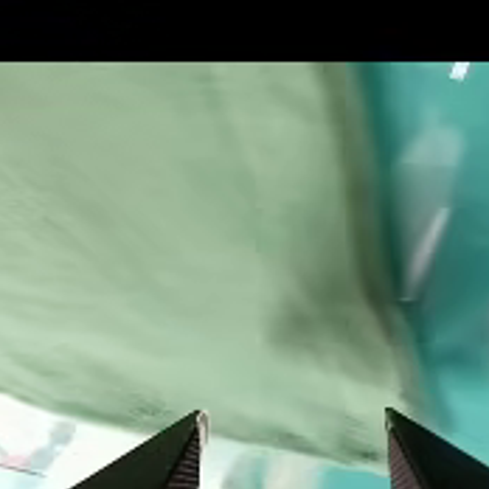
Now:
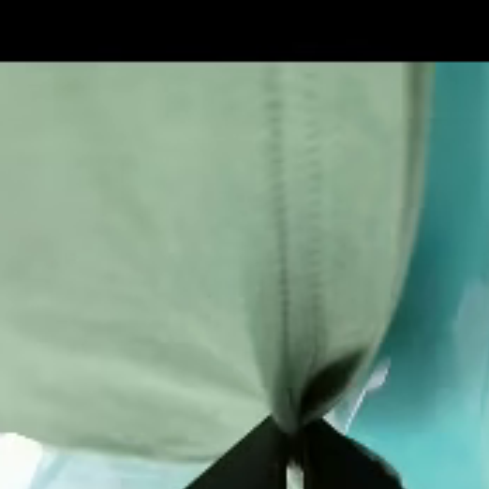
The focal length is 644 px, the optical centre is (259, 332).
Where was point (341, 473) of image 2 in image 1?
on the gripper
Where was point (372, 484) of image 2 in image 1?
on the gripper
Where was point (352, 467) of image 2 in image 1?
on the gripper
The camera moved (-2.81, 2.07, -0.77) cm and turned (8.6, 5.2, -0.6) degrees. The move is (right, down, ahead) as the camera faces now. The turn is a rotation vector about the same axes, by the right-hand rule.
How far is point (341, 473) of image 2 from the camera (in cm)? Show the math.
Match in image 1: it moves with the camera, so can't triangulate
Depth ≈ 12.7 cm
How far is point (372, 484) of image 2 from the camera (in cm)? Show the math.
Match in image 1: it moves with the camera, so can't triangulate
Depth ≈ 12.2 cm
